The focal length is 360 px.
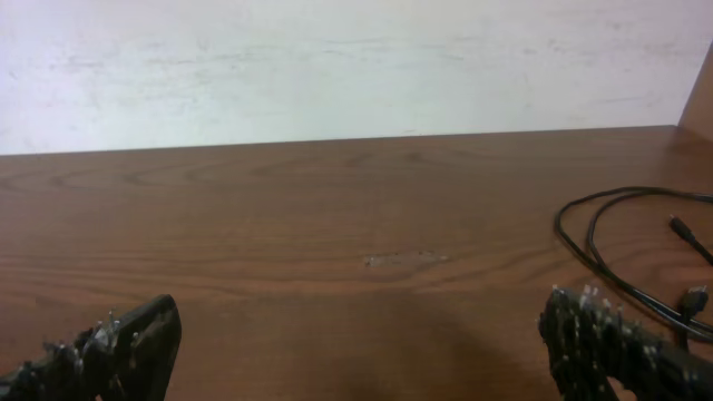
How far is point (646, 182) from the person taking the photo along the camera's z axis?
0.458m

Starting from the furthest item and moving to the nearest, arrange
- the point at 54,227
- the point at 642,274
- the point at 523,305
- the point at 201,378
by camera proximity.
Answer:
the point at 54,227 → the point at 642,274 → the point at 523,305 → the point at 201,378

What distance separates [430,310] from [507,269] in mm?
93

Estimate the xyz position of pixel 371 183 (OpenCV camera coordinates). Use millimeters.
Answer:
(25, -21, 485)

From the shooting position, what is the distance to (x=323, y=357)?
271 mm

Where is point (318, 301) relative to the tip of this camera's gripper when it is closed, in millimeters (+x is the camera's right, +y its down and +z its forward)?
(-30, 55, 222)

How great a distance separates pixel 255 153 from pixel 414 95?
0.272m

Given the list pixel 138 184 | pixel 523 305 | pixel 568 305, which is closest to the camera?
pixel 568 305

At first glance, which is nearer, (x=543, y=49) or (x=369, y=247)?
(x=369, y=247)

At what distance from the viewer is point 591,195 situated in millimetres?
437

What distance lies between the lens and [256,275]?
0.347 m

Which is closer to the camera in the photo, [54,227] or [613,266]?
[613,266]

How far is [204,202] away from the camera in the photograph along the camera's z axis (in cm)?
46.4

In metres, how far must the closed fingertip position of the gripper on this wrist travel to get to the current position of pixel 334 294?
0.234

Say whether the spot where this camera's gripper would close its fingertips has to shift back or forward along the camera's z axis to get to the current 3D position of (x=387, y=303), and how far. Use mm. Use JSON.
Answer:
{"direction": "forward", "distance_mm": 216}

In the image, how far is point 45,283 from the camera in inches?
13.74

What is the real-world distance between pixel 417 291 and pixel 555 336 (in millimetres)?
236

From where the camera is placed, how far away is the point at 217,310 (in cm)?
31.3

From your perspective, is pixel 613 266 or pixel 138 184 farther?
pixel 138 184

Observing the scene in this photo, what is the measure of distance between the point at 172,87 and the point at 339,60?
0.875 ft

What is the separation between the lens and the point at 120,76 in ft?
1.825

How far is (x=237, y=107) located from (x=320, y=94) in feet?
0.446

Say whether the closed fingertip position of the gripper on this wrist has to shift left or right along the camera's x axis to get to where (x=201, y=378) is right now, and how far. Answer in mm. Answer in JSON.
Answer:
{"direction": "left", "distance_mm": 110}

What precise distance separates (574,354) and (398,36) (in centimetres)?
52.7

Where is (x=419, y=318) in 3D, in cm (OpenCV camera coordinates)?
(5.5, 9.8, 29.7)

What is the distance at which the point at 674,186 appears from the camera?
0.447 meters

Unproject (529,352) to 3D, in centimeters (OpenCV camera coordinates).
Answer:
(13.1, 11.4, 26.6)
